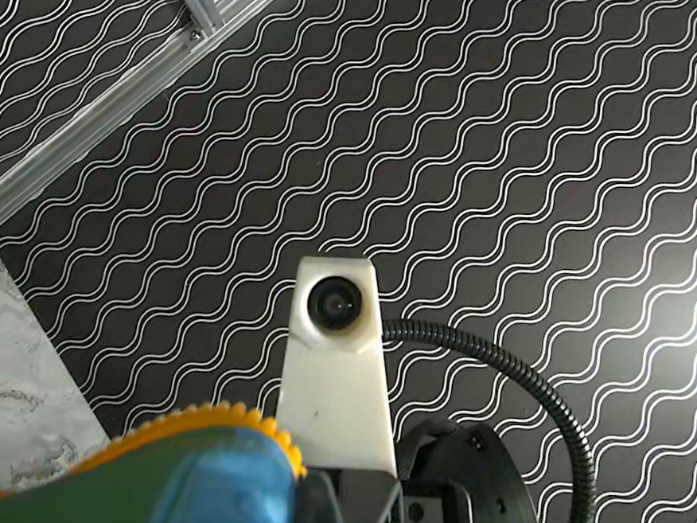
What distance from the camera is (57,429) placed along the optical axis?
0.555m

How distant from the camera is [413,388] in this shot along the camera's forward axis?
671 millimetres

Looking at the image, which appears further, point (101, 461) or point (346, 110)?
point (346, 110)

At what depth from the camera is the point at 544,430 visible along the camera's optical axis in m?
0.667

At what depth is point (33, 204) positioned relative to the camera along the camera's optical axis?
658 mm

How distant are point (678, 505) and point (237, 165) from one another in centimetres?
60.6

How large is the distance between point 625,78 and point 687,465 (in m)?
0.411

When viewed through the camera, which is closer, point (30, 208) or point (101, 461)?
point (101, 461)

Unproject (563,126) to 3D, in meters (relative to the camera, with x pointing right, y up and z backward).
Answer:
(0.262, 0.160, -0.661)

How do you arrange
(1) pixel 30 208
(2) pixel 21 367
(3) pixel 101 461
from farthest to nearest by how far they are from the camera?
(1) pixel 30 208 > (2) pixel 21 367 > (3) pixel 101 461

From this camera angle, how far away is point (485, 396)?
0.670 metres

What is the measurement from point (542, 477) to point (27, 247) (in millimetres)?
665

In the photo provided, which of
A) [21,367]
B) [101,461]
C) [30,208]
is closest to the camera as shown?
[101,461]

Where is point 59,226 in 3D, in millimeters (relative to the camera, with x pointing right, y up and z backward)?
(-374, 44, -662)

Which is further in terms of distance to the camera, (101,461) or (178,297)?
(178,297)

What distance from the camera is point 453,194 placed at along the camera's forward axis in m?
0.664

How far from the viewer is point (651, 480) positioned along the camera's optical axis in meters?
0.667

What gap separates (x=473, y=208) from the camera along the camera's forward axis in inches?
26.12

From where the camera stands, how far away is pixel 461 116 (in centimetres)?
66.3

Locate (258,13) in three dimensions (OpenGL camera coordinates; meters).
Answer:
(-0.120, 0.310, -0.662)

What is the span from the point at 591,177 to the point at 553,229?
2.96 inches

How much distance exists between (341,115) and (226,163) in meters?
0.160

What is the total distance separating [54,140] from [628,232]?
28.23 inches
